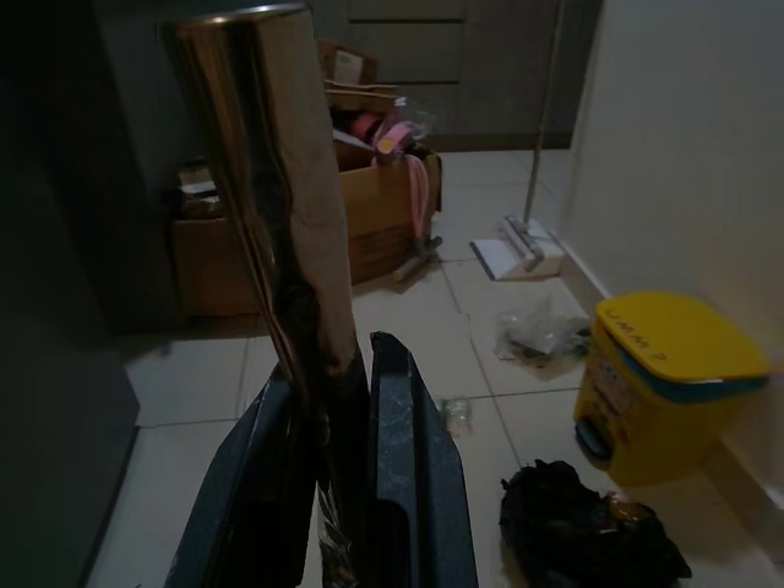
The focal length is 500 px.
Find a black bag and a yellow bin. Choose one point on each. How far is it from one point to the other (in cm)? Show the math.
Black bag: at (594, 539), depth ≈ 73.9 cm
Yellow bin: at (669, 386), depth ≈ 72.9 cm
Difference in the image plane ≈ 25.4 cm
Depth difference = 73.9 - 72.9 = 1.0 cm
Straight-line distance = sqrt(difference in the image plane^2 + depth difference^2) = sqrt(25.4^2 + 1.0^2) = 25.4 cm
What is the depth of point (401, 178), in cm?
124.9
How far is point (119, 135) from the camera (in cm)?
89.3
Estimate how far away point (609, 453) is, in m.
0.879
